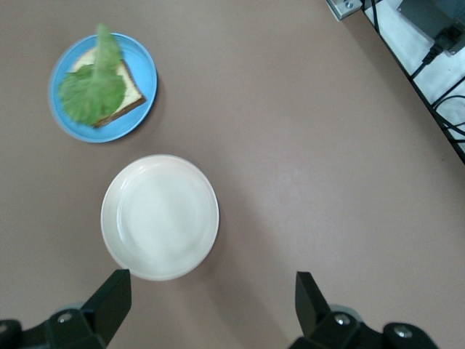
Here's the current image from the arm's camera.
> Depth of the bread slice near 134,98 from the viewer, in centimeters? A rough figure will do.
Roughly 49 centimeters.
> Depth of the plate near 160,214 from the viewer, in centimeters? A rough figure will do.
Roughly 47 centimeters.
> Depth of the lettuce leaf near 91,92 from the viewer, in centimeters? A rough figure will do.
Roughly 47 centimeters.
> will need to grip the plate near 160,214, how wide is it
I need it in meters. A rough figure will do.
I'd estimate 0.20 meters.
